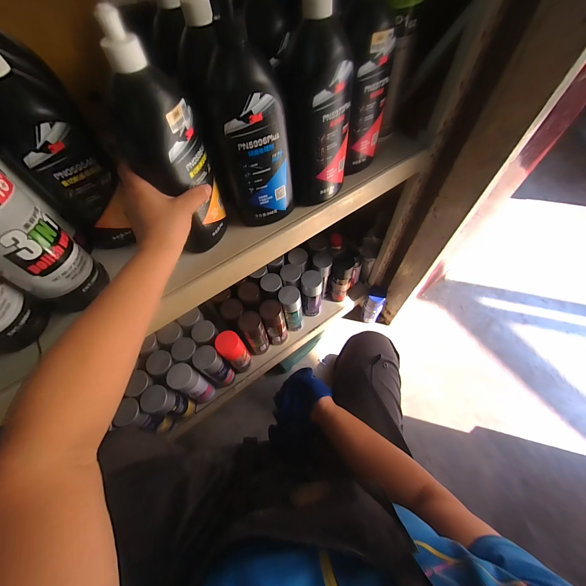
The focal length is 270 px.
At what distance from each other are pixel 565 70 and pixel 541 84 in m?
0.025

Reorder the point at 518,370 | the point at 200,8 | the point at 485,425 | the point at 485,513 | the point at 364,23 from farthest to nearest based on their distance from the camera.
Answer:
the point at 518,370 → the point at 485,425 → the point at 485,513 → the point at 364,23 → the point at 200,8

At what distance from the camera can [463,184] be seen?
51.5cm

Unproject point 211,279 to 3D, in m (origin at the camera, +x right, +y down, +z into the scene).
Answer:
(-0.127, -0.022, 0.417)

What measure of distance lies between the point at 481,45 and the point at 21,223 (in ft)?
2.034

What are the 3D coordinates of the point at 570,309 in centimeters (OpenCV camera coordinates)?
(113.5, 6.8, 110.6)

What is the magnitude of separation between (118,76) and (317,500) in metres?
0.498

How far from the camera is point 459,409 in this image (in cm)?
94.4

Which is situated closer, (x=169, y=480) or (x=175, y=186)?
(x=175, y=186)

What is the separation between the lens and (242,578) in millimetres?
219

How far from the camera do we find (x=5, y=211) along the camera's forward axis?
254mm

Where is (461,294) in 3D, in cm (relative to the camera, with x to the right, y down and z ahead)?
(70.3, 0.5, 112.5)

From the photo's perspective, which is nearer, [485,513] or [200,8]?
[200,8]

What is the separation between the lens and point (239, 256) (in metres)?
0.429

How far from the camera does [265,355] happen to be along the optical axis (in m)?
0.867

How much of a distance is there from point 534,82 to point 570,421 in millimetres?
1174

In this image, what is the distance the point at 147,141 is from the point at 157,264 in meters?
0.128

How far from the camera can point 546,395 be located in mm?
1005

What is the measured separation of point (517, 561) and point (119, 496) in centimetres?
53.4

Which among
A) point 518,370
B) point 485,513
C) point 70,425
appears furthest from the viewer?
point 518,370

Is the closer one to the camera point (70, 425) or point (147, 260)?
point (70, 425)

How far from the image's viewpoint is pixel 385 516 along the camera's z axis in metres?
0.280

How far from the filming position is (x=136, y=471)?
0.481m
